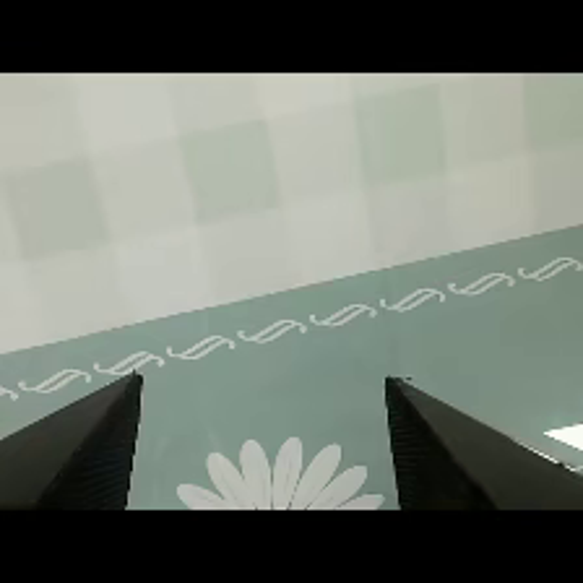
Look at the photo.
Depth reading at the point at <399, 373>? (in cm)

31

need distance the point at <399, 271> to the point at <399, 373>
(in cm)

5

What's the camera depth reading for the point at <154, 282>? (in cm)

29

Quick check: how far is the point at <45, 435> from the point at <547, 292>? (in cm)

28

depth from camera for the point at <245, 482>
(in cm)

32

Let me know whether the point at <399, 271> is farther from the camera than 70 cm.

no

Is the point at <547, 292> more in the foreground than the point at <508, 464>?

no

